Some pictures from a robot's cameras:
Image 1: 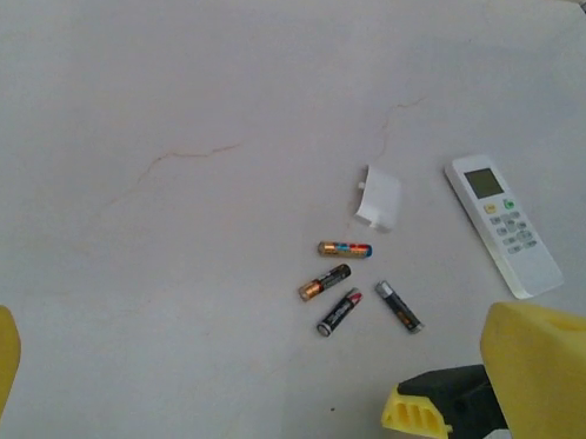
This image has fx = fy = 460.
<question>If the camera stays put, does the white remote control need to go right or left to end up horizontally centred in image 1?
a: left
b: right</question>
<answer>a</answer>
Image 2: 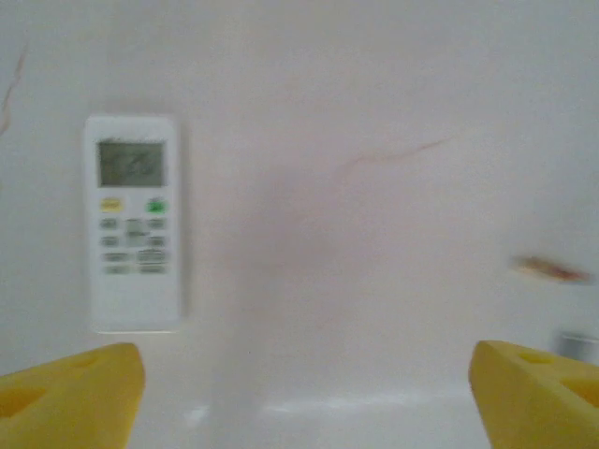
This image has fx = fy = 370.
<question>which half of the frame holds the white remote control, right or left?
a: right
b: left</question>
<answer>b</answer>
